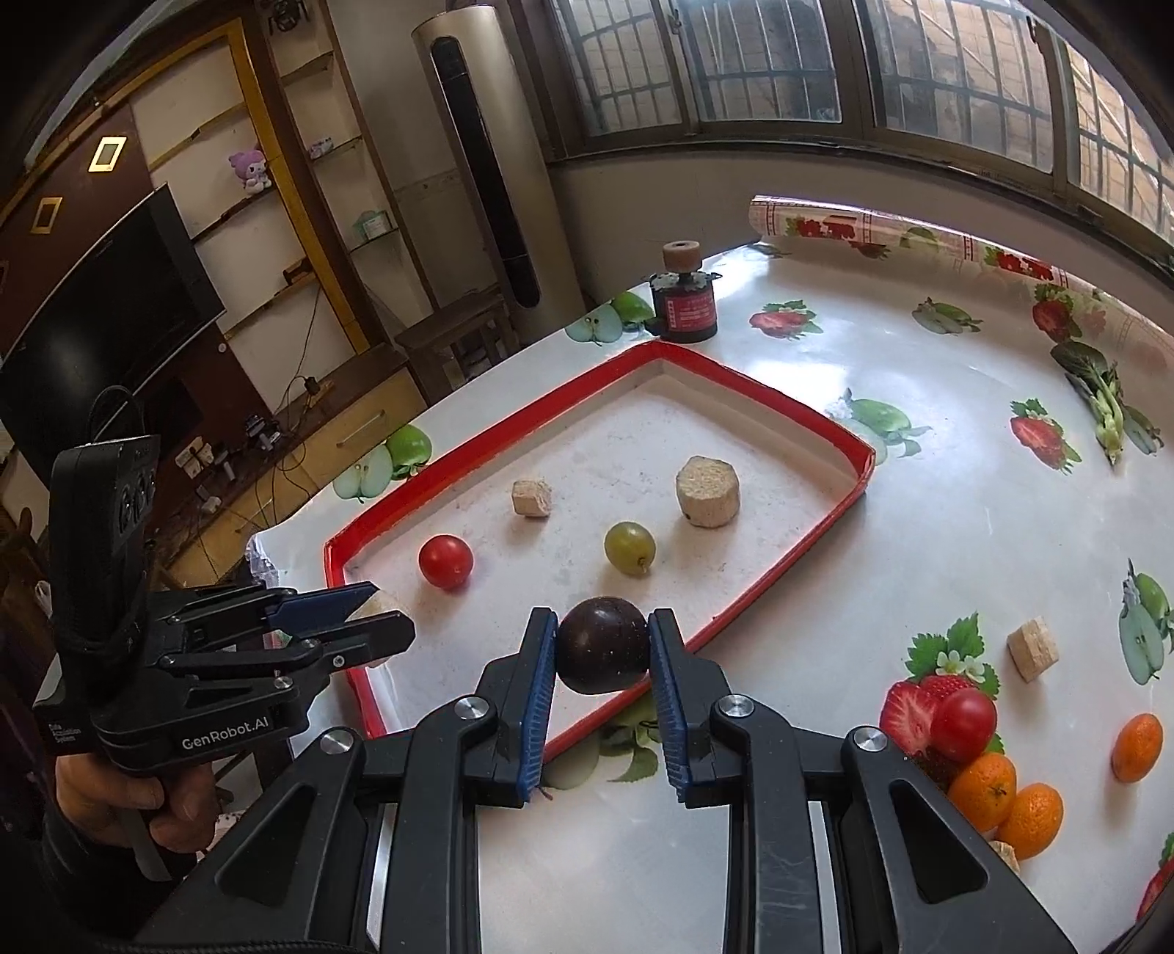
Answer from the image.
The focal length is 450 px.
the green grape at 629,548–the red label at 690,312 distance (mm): 250
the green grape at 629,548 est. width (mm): 27
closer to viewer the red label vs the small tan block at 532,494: small tan block
